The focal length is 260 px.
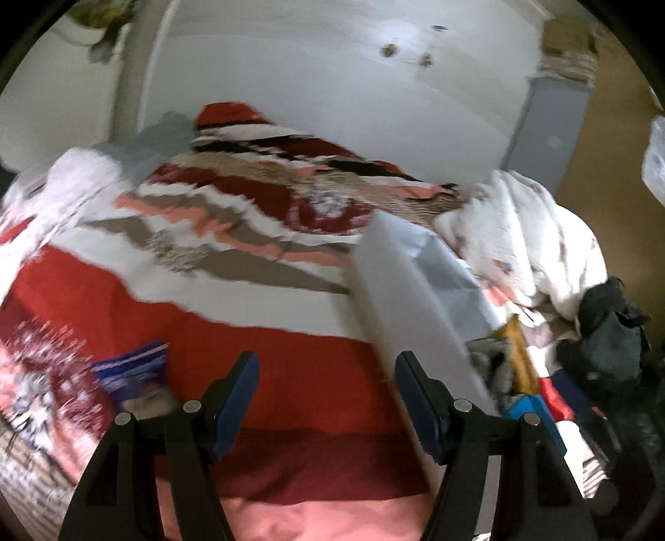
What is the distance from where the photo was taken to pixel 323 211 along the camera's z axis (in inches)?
18.67

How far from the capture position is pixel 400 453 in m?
0.19

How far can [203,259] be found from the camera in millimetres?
295

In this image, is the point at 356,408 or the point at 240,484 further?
the point at 356,408

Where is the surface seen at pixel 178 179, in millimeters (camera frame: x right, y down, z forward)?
(-326, -241, 448)

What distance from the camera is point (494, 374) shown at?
0.490 ft

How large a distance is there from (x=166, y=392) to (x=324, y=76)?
1.16m

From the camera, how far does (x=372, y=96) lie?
85.0 cm

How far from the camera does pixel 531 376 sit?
0.523ft

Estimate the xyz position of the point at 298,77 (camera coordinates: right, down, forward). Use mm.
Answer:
(-123, -883, 782)

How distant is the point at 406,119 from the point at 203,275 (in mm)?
1099

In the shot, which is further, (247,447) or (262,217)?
(262,217)

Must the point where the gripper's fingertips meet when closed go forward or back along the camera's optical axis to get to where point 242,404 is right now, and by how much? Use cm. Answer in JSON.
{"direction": "back", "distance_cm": 4.0}

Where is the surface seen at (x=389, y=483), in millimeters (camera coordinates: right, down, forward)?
(53, 168, 171)

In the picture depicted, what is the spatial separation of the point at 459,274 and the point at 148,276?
0.39 m

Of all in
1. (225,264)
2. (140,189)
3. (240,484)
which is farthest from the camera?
(140,189)

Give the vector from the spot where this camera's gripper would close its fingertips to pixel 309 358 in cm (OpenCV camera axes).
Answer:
(-1.8, 3.1, 10.9)

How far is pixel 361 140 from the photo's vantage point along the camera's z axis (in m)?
0.98

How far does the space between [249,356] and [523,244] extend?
0.56 metres

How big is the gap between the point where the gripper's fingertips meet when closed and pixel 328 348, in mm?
125

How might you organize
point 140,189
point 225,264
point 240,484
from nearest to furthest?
1. point 240,484
2. point 225,264
3. point 140,189

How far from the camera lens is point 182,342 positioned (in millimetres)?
209

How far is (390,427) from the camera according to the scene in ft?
0.68

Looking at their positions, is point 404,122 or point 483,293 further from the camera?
point 404,122

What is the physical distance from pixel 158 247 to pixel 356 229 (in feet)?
1.11

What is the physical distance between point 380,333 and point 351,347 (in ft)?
0.12

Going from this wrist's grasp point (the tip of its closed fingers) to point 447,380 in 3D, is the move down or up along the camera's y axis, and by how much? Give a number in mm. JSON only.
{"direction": "down", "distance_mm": 31}
